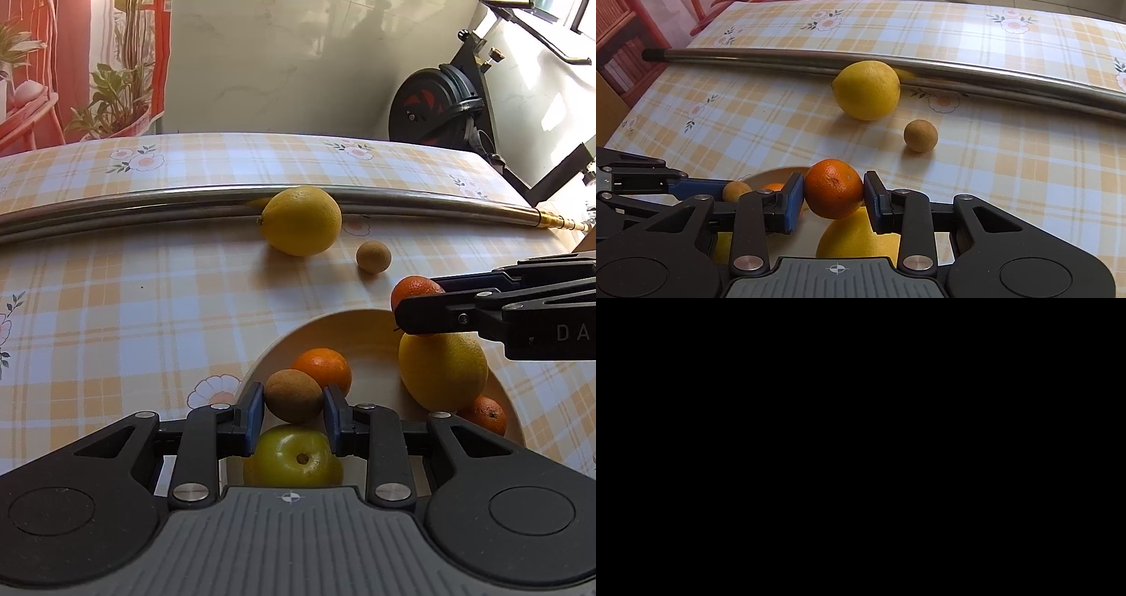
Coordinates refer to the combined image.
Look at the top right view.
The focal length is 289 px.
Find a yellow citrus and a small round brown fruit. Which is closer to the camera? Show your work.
Yellow citrus: pixel (854, 240), depth ≈ 15.6 cm
Small round brown fruit: pixel (920, 135), depth ≈ 22.6 cm
Comparison: 15.6 < 22.6
Closer to the camera: yellow citrus
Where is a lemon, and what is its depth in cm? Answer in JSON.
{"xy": [867, 89], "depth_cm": 24.6}
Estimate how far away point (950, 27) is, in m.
0.34
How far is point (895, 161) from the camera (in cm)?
24.3
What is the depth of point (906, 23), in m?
0.37
